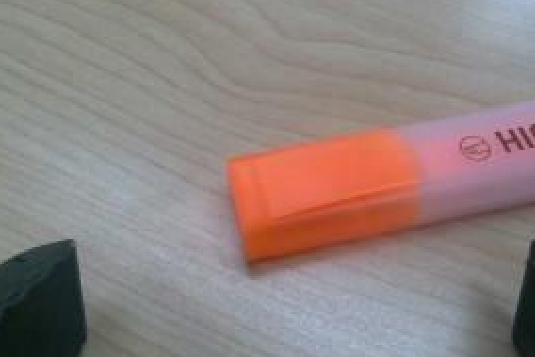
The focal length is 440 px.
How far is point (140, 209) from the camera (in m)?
0.110
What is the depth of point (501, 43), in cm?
13.6
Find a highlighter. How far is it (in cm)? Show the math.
Position in the image: (341, 189)
Edge pixels: (455, 116), (474, 211)
Span in pixels = √((474 - 455)² + (211 - 116)²) = 97 px
Real span ≈ 2.3 cm
Distance = focal length × real span / span in pixels = 440 × 2.3 / 97 = 10.4 cm
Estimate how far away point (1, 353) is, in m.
0.060
